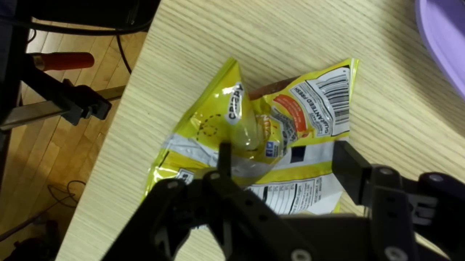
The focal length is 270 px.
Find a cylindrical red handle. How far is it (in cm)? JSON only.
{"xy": [69, 61], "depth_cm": 33.3}
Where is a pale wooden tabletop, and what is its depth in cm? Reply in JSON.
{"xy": [163, 83], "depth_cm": 22.0}
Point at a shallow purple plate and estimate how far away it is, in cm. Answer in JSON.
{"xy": [448, 41], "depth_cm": 17.5}
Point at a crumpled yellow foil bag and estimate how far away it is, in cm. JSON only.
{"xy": [270, 148], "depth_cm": 15.9}
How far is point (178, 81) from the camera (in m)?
0.217
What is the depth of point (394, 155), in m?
0.204
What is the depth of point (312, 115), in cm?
16.0
